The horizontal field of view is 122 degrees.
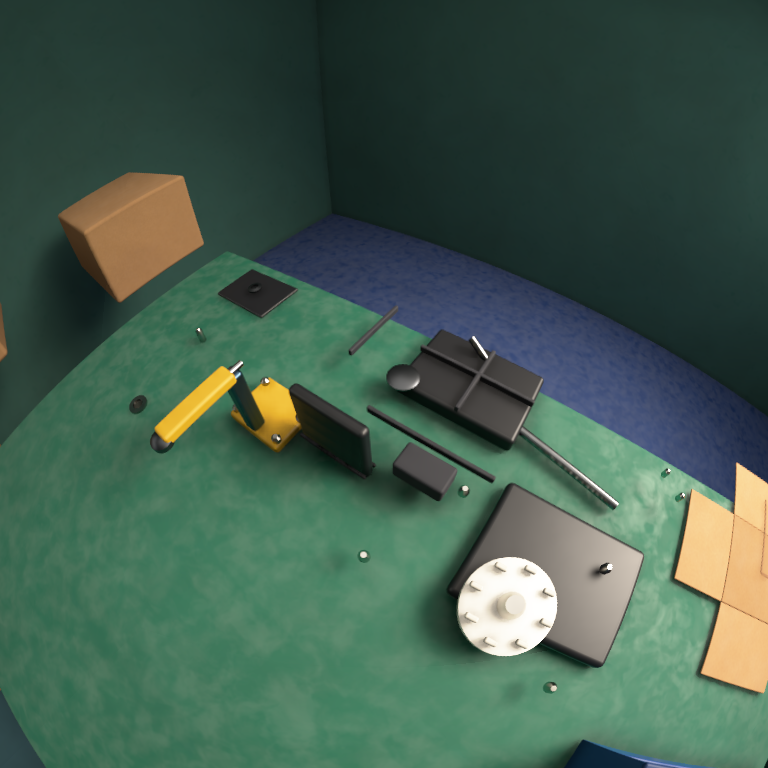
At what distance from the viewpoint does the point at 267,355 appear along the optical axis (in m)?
0.686

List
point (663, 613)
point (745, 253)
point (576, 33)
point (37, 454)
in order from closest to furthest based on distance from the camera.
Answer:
point (663, 613), point (37, 454), point (576, 33), point (745, 253)

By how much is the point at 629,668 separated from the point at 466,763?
262 mm

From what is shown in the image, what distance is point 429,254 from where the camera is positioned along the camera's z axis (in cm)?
225.1

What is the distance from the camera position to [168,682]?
315 mm

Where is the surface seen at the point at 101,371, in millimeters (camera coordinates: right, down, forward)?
(-666, -29, 670)

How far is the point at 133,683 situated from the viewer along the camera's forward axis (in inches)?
11.85

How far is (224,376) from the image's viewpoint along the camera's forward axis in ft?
1.466

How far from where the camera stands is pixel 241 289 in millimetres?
816

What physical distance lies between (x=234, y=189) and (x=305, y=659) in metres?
2.268

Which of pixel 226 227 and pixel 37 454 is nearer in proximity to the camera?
pixel 37 454

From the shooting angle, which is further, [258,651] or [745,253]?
[745,253]

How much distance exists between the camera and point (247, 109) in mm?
1568

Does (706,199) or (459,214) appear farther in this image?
(459,214)

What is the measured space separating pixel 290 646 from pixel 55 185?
1.896 m

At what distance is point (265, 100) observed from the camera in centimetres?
161.8

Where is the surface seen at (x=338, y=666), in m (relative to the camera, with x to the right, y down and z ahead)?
(-0.058, 0.357, 0.357)

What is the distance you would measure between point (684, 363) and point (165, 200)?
265.1 centimetres

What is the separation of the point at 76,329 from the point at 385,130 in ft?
7.019

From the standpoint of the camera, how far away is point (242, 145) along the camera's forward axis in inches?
66.81

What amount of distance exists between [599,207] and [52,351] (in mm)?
2926

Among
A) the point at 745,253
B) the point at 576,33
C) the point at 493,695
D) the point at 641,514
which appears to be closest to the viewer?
the point at 493,695

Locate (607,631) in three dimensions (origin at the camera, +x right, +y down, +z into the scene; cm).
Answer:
(30.1, 33.3, 34.0)
